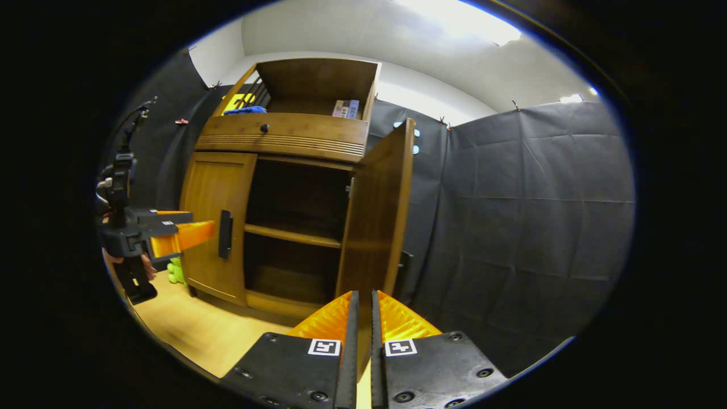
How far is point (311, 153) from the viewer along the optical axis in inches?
17.29

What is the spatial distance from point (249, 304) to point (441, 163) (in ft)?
4.526

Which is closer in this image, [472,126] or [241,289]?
[241,289]

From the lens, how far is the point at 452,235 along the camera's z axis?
1001mm

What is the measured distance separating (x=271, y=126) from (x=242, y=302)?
0.612 m

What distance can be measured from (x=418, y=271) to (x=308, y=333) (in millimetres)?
1236

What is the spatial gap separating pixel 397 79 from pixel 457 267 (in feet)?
5.957

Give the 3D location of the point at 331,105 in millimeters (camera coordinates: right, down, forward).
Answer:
(-182, -649, 854)

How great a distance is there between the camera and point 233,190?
40.7cm

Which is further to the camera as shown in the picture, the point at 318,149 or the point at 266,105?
the point at 266,105

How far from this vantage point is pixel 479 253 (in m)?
0.798

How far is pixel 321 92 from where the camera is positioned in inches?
30.93

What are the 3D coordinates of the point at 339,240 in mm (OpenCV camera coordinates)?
(-72, 102, 514)

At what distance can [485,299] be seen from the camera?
0.670 m

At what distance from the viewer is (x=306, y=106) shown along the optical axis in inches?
32.76

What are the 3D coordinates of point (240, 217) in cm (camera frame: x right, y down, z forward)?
(-33.7, 2.8, 41.2)

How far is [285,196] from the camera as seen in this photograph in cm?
79.8

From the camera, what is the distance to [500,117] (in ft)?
2.431

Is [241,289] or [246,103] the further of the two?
[246,103]

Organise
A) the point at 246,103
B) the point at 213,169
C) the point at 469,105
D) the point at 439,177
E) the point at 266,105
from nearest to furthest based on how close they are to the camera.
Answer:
1. the point at 213,169
2. the point at 246,103
3. the point at 266,105
4. the point at 439,177
5. the point at 469,105

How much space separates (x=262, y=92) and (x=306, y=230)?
90.2 centimetres

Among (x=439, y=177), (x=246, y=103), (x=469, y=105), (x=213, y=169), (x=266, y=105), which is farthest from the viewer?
(x=469, y=105)

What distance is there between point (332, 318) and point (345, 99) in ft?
3.521
